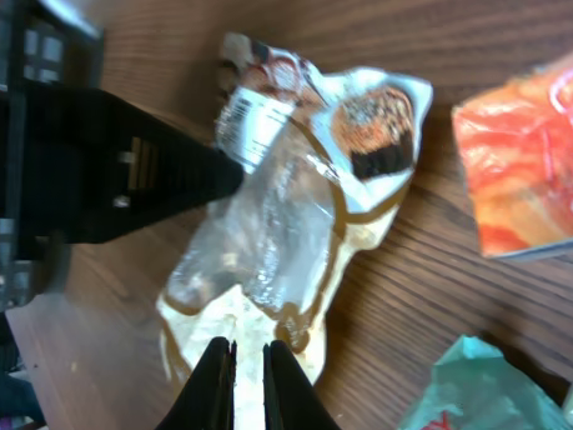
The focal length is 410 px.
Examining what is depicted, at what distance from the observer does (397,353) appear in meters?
0.17

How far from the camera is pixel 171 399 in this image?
29.3 cm

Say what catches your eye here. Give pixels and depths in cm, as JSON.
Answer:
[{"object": "teal packet", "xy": [476, 394], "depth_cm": 13.2}, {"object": "orange snack packet", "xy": [563, 151], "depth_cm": 11.3}]

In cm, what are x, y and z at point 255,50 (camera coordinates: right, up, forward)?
(-1.6, 8.5, 20.7)

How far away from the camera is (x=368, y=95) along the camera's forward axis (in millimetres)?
162

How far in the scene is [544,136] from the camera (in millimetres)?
117

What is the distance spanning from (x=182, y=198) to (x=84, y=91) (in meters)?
0.07

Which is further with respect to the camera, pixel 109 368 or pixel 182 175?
pixel 109 368

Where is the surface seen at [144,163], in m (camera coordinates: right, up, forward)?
(-0.065, 0.023, 0.179)

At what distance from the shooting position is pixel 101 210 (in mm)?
169

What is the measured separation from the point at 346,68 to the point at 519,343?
137mm

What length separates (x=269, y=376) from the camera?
74 millimetres

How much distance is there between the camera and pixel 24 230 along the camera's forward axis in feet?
0.47

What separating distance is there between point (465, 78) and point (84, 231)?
0.544 feet

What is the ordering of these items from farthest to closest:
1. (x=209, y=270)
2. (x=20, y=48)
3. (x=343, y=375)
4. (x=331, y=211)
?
(x=20, y=48), (x=209, y=270), (x=343, y=375), (x=331, y=211)

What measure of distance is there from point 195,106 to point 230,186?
111 mm

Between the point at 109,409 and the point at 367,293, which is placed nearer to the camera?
the point at 367,293

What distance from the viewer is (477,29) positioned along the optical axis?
15.7cm
